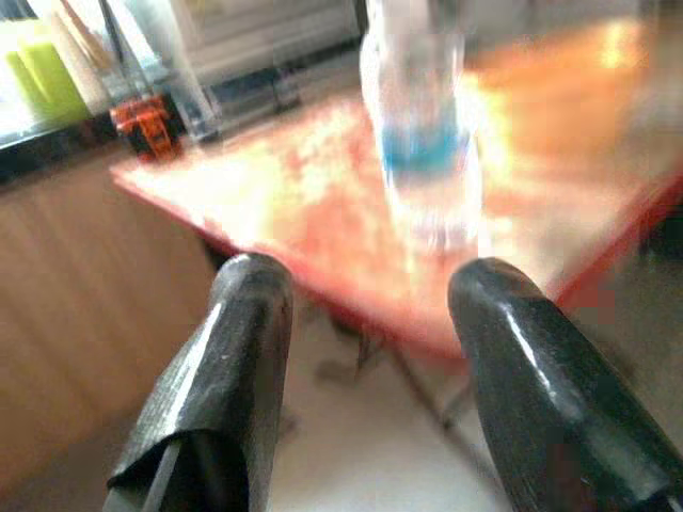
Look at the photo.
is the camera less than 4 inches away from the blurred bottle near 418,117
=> no
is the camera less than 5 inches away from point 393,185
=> no
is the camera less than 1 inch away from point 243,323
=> no
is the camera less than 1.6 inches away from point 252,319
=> no
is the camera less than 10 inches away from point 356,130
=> no
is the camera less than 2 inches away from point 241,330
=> no
